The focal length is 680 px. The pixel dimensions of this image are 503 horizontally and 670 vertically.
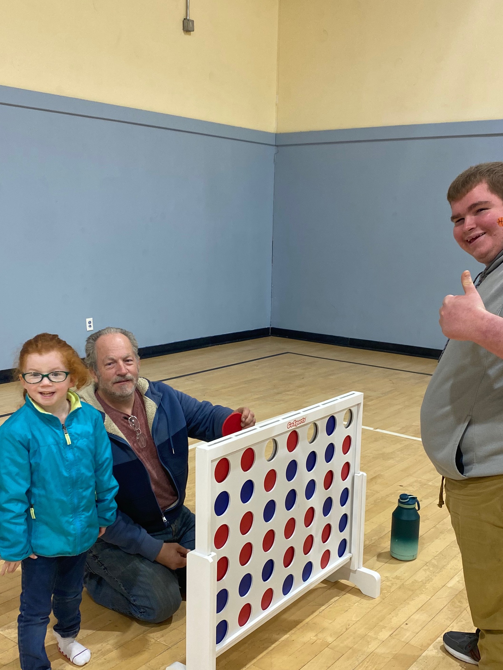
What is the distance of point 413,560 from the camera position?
266 cm

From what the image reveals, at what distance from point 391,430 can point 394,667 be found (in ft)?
8.24

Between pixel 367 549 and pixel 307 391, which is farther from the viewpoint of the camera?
pixel 307 391

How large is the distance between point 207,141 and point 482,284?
5.99 meters

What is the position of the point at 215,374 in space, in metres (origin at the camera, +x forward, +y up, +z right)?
(5.95, -0.35, -0.32)

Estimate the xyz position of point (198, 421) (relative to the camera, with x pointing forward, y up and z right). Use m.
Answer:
(2.33, -0.30, -0.18)

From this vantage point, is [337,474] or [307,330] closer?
[337,474]

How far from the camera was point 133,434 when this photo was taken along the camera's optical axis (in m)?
2.20

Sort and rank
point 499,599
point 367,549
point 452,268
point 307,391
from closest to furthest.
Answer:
point 499,599
point 367,549
point 307,391
point 452,268

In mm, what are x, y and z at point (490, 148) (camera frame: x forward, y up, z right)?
(6437, 1722, 2217)

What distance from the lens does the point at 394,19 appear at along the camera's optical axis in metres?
6.97

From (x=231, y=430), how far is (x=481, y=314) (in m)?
1.09

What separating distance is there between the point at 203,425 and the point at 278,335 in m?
5.99

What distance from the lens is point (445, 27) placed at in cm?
663

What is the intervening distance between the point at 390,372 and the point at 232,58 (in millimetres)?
3718

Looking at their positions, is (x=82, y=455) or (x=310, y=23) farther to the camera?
(x=310, y=23)

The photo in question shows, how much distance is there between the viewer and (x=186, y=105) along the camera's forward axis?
22.5 ft

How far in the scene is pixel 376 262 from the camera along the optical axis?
7297 mm

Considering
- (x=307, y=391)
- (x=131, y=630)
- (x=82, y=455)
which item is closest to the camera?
(x=82, y=455)

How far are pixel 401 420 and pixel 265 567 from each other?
282 centimetres

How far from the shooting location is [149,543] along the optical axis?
213 cm

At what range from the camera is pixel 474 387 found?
1.47 metres

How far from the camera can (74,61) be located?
19.0 feet
